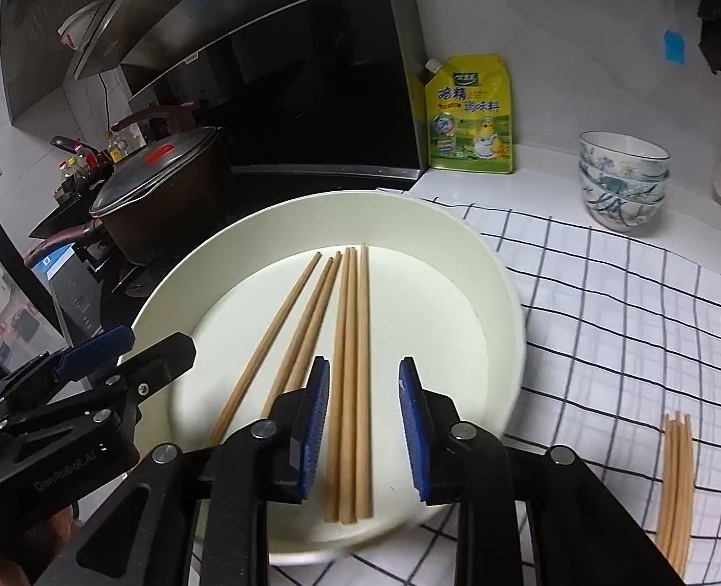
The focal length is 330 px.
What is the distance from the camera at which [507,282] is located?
17.6 centimetres

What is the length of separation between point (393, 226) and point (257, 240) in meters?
0.13

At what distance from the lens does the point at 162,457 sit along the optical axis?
63 mm

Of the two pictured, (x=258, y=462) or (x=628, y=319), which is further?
(x=628, y=319)

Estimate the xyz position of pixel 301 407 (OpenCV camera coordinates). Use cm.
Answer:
(-1.8, 3.4, 9.1)

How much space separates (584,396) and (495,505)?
0.20m

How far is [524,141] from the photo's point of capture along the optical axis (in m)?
0.39

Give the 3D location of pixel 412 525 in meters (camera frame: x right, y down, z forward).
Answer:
(0.020, 0.091, 0.103)

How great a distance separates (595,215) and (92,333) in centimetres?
71.0

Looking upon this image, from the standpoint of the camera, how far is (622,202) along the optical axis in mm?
249

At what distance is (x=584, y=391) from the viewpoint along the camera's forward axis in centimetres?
19.2

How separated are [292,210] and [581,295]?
284 mm

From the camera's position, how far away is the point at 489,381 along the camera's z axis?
19.3 centimetres

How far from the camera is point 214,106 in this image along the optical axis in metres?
0.55

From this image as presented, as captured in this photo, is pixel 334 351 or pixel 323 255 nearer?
pixel 334 351

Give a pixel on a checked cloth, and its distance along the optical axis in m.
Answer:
[626,314], 0.221 m

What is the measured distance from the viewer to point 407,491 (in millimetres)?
160

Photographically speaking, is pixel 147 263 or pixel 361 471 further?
pixel 147 263
